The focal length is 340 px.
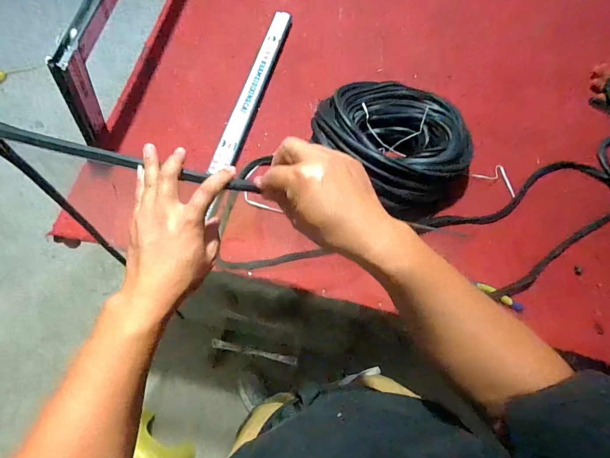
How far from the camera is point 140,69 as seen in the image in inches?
36.73

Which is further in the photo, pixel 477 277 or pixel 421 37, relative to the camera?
pixel 421 37

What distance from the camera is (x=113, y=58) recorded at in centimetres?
191.0

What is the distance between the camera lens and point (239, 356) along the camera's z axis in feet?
4.671

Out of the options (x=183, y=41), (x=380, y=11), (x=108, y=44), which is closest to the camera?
(x=183, y=41)

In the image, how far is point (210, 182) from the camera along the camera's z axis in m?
0.406

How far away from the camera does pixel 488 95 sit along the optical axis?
3.405ft

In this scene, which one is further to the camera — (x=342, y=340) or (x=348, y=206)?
(x=342, y=340)

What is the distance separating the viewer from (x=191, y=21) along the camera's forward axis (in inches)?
39.70

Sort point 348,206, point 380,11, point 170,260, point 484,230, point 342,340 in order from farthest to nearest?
1. point 342,340
2. point 380,11
3. point 484,230
4. point 170,260
5. point 348,206

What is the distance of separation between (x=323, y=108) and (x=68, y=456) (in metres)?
0.758

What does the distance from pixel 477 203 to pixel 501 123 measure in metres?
0.295

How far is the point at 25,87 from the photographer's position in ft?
6.399

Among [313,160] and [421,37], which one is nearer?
[313,160]

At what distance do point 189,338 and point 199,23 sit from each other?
1.178 m

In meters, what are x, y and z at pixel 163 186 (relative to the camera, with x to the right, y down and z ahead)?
(-0.167, -0.050, 0.398)

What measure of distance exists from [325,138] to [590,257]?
783 mm

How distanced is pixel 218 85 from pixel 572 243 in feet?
3.468

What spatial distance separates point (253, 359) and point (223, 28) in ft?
3.978

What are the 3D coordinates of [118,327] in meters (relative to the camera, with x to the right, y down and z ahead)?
(-0.184, 0.097, 0.333)

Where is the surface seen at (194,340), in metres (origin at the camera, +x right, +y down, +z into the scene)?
(-0.475, 0.476, 1.448)

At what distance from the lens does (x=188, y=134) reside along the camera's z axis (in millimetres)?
849

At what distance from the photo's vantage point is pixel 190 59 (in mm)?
952
